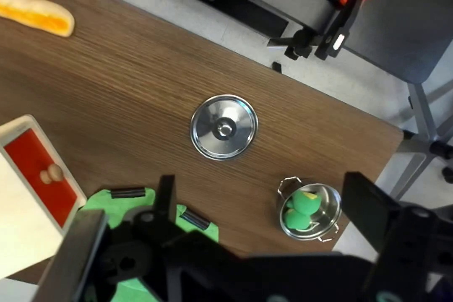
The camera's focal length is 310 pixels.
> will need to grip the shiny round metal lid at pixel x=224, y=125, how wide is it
Just about 3.8 inches.
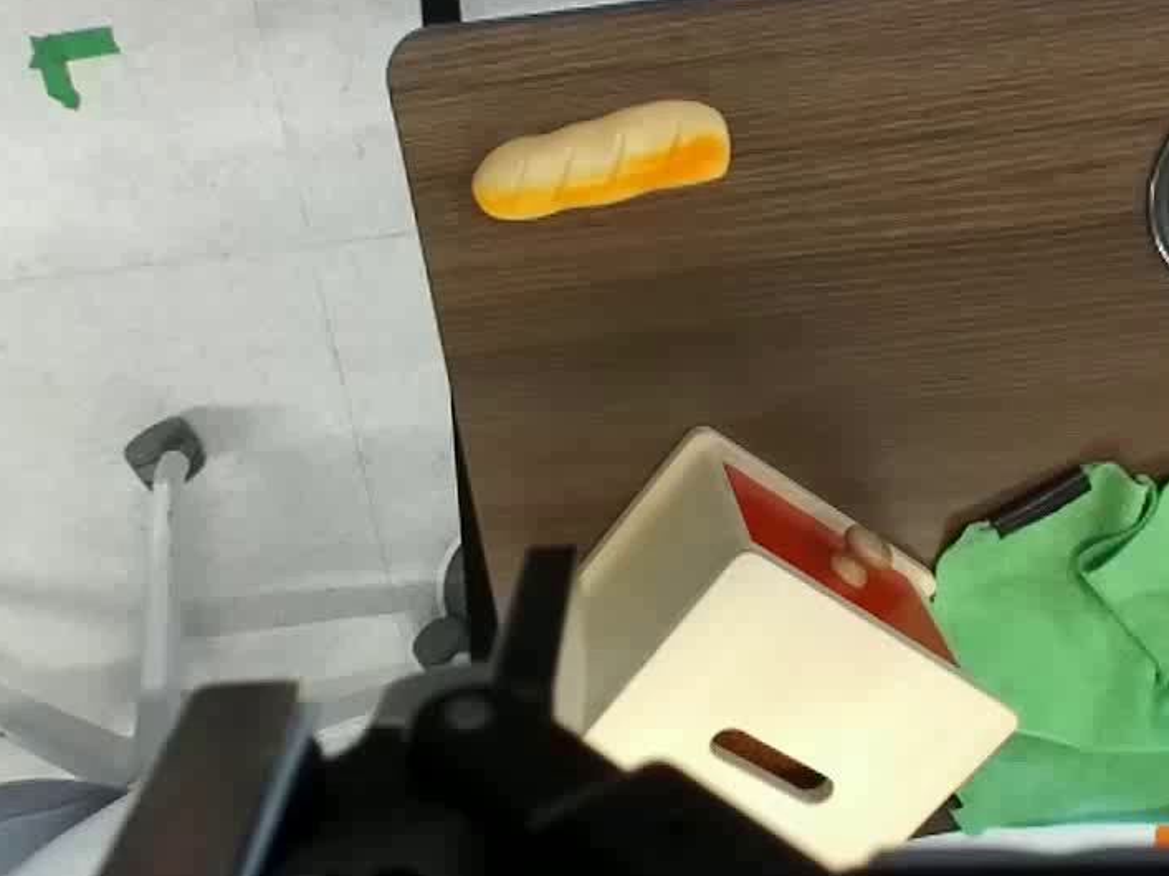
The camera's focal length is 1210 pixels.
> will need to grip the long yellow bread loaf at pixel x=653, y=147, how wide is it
Just about 1.3 inches.
